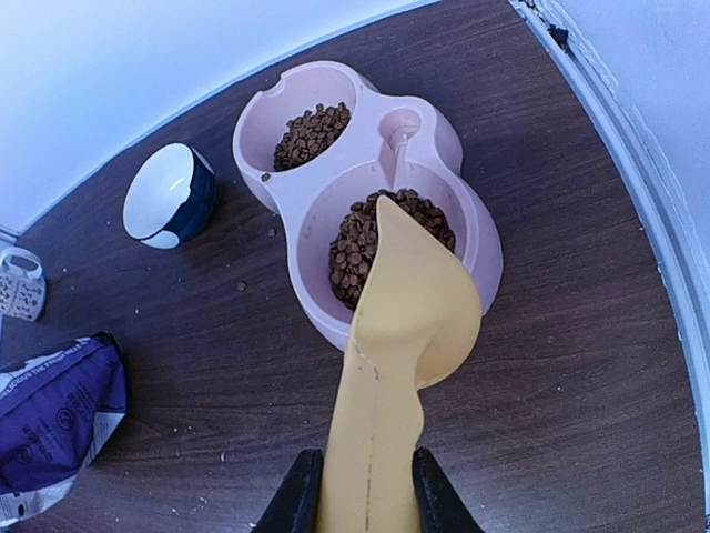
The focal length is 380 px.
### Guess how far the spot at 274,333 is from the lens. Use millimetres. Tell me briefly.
316 mm from the camera.

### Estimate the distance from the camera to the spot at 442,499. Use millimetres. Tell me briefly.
Estimated at 66 mm.

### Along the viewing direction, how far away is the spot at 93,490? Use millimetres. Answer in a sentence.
I'd say 344 mm.

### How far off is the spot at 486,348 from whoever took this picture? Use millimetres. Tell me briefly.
Close to 253 mm.

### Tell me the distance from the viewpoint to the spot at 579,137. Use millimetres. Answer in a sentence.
Its depth is about 272 mm.

